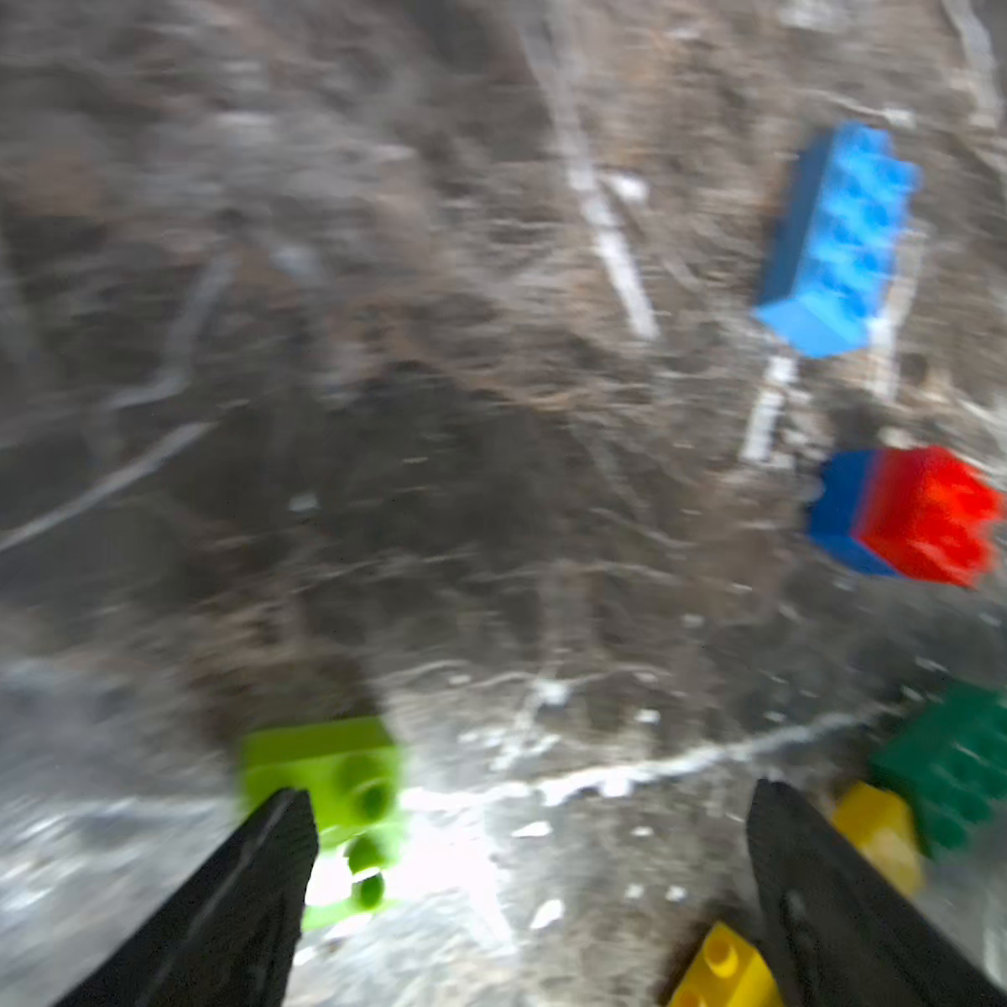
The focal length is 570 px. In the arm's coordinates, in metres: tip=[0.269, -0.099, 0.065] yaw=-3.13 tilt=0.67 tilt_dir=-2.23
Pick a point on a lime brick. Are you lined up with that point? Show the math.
Lime brick: at (325, 768)
Where the gripper would land if it went straight down: (430, 711)
Offset right in the image ≈ -0.028 m
Offset up in the image ≈ -0.001 m
Image right, in the arm's axes = (cos(yaw), sin(yaw)) = (cos(-3.13), sin(-3.13)) = (-1.000, -0.012)
Image up, in the arm's axes = (-sin(yaw), cos(yaw)) = (0.012, -1.000)
Move = offset right · image right + offset up · image up = -0.028 · (-1.000, -0.012) + (-0.001) · (0.012, -1.000) = (0.028, 0.001) m
Target = tip + move = (0.269, -0.099) + (0.028, 0.001) = (0.297, -0.098) m
Length of the move = √(0.028² + 0.001²) = 0.028 m
Lined up (within 0.02 m)? 0.028 ≥ 0.02, so no
